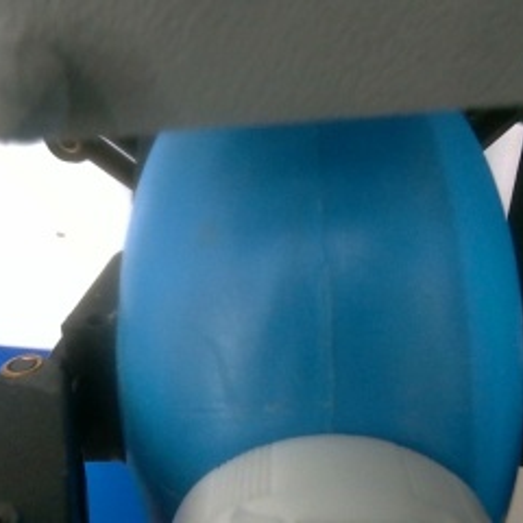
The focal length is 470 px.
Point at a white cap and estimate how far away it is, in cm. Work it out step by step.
Location: (314, 478)
Opposite edges: (201, 479), (460, 479)
Span in pixels = 460 - 201 = 259 px
Physical span: about 3.3 cm
Distance from the camera = focal length * physical span / span in pixels = 470 * 3.3 / 259 = 6.0 cm
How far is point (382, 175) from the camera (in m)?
0.064
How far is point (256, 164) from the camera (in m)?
0.066
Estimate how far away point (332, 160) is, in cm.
6.5
